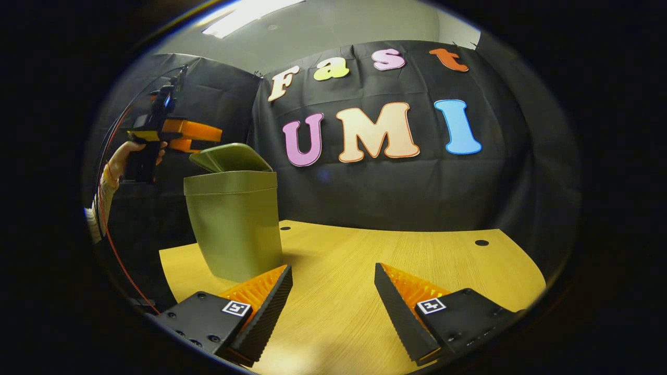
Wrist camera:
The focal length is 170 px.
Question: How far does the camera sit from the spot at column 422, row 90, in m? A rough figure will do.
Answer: 0.55 m.

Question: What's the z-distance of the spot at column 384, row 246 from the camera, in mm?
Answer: 556 mm.

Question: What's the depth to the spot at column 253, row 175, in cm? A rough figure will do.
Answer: 31 cm.

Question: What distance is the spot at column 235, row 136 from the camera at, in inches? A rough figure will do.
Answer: 37 in.

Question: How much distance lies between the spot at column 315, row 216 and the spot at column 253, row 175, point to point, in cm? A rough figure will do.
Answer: 64 cm.

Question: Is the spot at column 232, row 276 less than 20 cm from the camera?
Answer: No.

